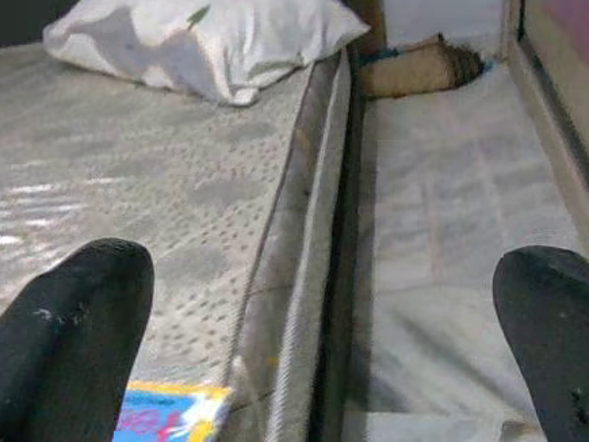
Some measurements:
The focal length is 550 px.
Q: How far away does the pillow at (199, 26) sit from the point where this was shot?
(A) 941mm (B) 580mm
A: A
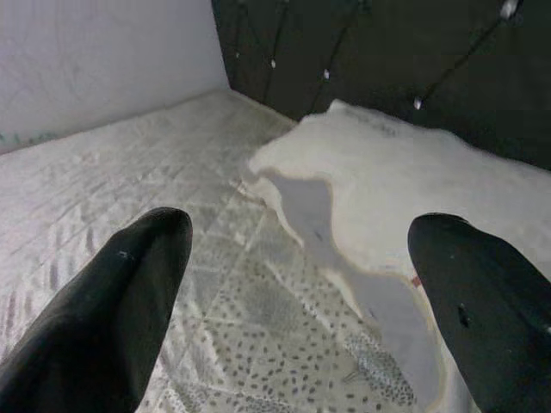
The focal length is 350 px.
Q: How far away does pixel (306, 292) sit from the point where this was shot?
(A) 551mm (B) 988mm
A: A
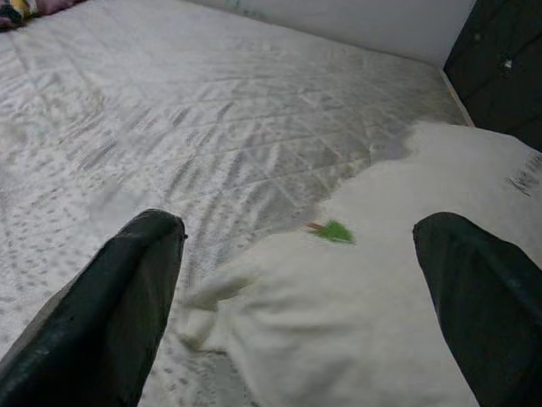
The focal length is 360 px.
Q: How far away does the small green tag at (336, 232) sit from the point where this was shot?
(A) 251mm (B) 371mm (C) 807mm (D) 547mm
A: B
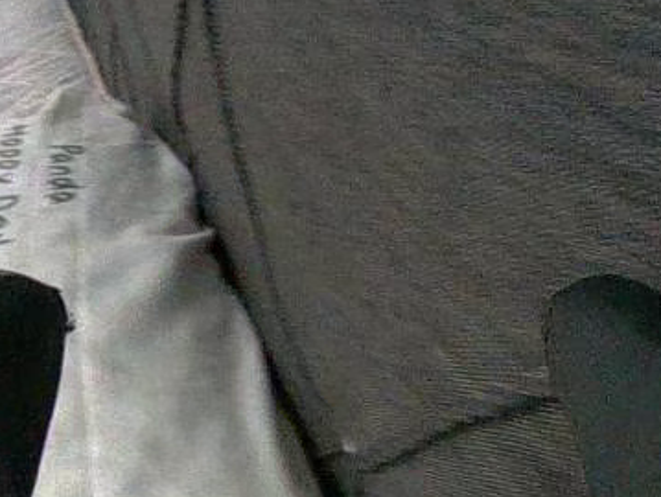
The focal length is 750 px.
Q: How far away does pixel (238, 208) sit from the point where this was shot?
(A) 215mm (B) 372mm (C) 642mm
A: B
